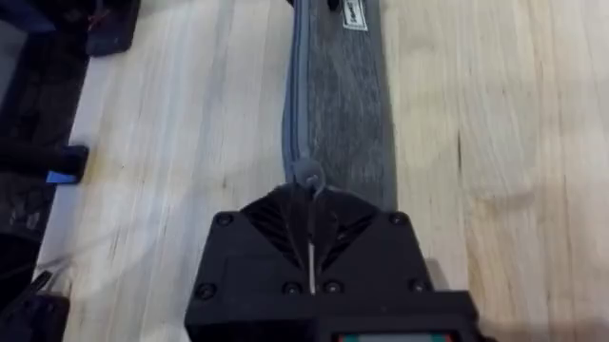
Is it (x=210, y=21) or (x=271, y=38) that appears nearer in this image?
(x=271, y=38)

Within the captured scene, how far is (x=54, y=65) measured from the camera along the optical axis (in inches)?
77.94

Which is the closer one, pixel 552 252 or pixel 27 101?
pixel 552 252

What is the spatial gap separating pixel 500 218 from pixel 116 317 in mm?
352

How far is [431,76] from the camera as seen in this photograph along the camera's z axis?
0.959 ft

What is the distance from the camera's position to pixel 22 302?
0.361 metres

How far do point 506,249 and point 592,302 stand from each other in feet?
0.177

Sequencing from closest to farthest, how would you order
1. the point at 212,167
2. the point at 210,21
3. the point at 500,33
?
the point at 500,33 < the point at 212,167 < the point at 210,21

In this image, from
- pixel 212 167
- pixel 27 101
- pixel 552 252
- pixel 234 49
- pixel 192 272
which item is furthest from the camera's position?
pixel 27 101

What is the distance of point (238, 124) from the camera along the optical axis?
0.349 meters

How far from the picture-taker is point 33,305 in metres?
0.358

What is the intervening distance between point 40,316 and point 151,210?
0.154m

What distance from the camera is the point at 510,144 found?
0.257m

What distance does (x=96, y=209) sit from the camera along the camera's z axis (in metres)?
0.386

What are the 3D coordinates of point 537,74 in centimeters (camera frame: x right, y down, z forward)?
(17.3, -7.0, 26.4)

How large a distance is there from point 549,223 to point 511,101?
94 millimetres

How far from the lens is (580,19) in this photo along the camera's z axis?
0.263 m

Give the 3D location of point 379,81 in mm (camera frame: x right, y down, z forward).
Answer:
(56, -67, 275)

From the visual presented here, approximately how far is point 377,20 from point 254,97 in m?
0.137

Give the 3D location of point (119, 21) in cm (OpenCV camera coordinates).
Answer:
(-24.5, -18.8, 45.0)

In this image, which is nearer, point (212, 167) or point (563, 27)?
point (563, 27)

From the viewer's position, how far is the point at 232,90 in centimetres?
36.4

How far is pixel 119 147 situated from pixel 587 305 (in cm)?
44.5
